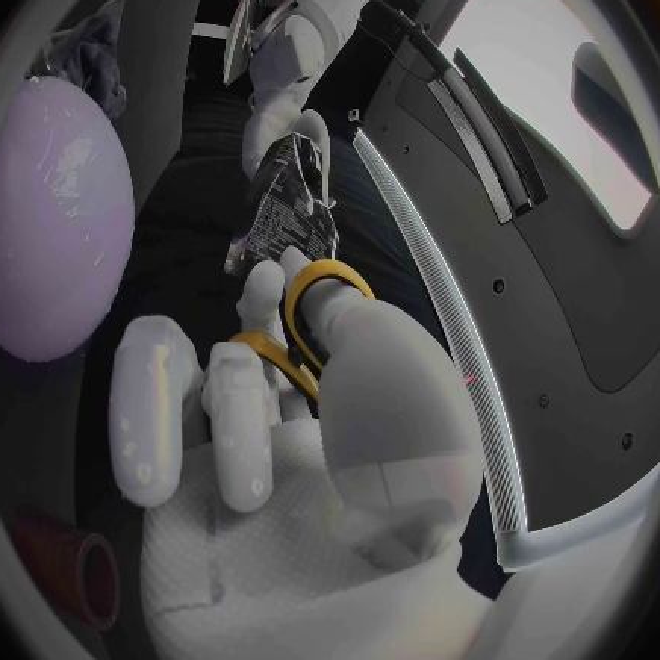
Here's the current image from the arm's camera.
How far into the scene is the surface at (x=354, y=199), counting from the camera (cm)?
About 159.0cm from the camera.
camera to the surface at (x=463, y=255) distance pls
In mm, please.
I'd estimate 1230mm.
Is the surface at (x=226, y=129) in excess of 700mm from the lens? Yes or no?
yes
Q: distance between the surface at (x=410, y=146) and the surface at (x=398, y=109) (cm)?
~52.3cm
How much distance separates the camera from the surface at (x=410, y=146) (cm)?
160.1cm.
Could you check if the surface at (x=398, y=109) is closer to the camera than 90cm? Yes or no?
no
